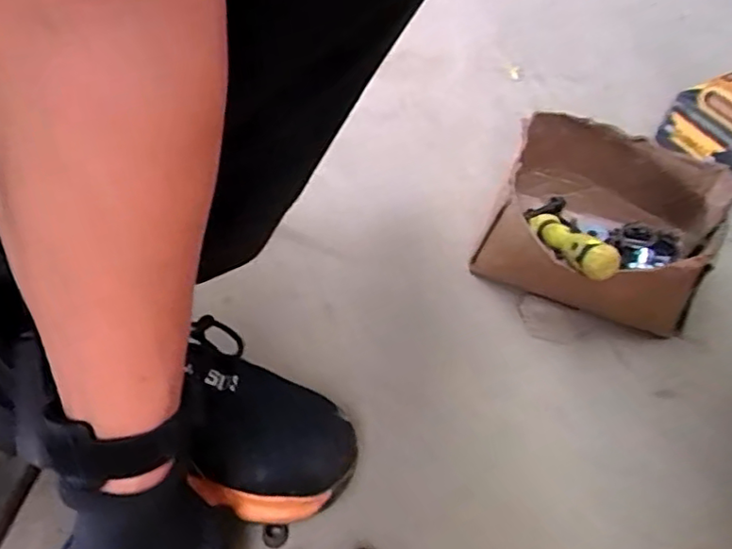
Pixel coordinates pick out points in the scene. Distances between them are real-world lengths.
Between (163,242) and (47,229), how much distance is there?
0.040 metres

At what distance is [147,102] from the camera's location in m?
0.209

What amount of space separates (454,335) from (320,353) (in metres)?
0.118

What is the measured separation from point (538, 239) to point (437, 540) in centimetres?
24.4

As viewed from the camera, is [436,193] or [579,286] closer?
[579,286]

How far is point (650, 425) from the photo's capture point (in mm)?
467

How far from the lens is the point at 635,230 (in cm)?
60.4

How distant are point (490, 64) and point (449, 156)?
21.0cm

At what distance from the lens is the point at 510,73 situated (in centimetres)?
81.0

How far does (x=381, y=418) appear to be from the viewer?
499 mm

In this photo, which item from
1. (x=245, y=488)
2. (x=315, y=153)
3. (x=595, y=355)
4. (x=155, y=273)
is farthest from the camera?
(x=595, y=355)

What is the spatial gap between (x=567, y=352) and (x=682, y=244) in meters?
0.172

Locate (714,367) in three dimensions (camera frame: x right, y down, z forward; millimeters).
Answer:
(298, 80, 527)

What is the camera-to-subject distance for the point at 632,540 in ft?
1.406

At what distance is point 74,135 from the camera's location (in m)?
0.206

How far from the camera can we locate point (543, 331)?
21.44 inches

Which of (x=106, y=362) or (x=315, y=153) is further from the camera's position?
(x=315, y=153)

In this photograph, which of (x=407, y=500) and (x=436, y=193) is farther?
(x=436, y=193)

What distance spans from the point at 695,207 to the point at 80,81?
52.9 cm

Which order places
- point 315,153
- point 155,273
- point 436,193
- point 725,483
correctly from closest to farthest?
point 155,273
point 315,153
point 725,483
point 436,193

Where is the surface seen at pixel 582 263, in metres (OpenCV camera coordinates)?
(0.162, -0.008, 0.460)

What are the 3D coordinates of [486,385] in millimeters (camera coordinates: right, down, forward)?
(98, 90, 500)

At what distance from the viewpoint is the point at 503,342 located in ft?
1.714
